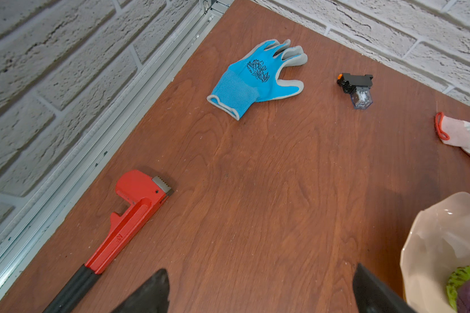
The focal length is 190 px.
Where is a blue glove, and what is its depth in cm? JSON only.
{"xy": [248, 83], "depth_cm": 34.2}
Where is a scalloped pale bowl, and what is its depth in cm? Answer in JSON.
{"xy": [455, 237], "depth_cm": 29.9}
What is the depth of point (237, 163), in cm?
29.8
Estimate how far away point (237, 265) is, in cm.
24.7
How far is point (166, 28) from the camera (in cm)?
39.5
